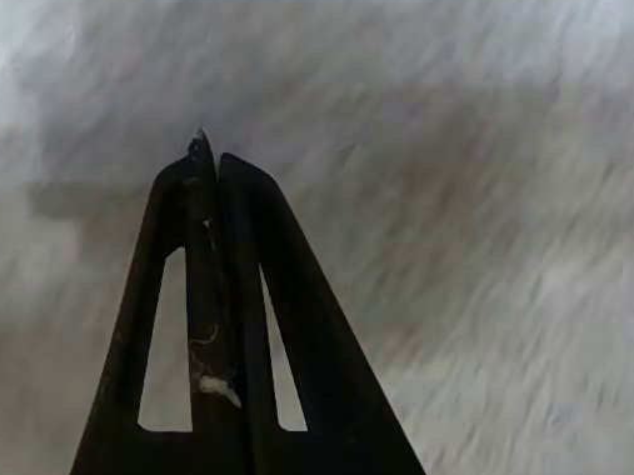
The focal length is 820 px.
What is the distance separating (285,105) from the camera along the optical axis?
0.15m

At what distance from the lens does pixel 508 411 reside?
0.20 meters

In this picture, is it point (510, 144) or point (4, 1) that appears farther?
point (510, 144)

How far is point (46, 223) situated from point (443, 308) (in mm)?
91

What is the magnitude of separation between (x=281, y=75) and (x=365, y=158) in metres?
0.03

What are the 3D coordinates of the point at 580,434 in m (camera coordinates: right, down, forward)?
(0.063, 0.049, 0.219)

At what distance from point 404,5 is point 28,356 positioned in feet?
0.33

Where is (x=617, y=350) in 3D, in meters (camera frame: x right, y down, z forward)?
(0.072, 0.028, 0.219)

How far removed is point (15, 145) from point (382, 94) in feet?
0.24

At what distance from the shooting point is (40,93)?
13.2 centimetres

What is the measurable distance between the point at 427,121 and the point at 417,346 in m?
0.05

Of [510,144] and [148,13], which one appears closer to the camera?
[148,13]

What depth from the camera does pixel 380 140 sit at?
16.8cm

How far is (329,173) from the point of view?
164 mm

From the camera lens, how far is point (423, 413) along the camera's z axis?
19.0 centimetres

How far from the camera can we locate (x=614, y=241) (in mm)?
207

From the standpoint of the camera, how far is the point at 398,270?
17.8 centimetres

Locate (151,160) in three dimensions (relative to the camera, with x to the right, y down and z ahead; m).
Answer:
(-0.031, -0.014, 0.145)

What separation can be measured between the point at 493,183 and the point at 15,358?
108mm

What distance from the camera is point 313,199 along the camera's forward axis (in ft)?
0.53
